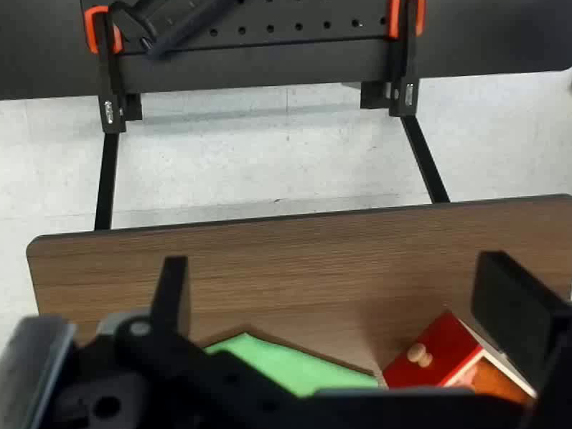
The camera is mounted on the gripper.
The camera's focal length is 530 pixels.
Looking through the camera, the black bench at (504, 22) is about 53.3 cm away.
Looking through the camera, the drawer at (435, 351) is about 63.4 cm away.
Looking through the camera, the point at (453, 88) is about 124.4 cm away.
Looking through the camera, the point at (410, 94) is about 49.2 cm away.
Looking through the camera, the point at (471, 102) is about 126.1 cm away.
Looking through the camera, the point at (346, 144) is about 128.6 cm away.
